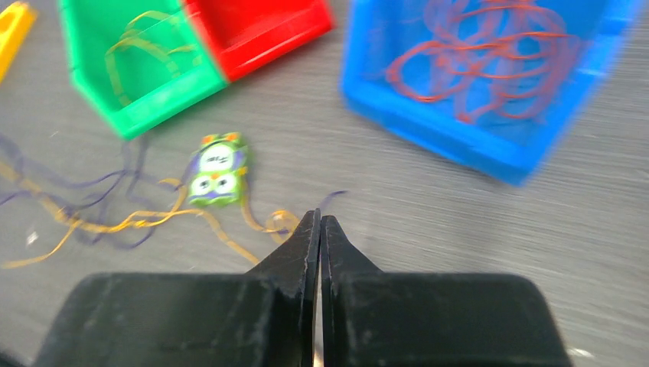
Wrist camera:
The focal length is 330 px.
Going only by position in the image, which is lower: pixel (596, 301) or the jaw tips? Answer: Pixel (596, 301) is lower in the image.
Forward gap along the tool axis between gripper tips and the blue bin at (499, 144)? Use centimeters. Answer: 7.9 centimeters ahead.
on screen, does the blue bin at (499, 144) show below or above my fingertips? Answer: In the picture, the blue bin at (499, 144) is above the fingertips.
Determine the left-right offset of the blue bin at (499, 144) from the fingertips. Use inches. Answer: 4.7 inches to the right, more or less.
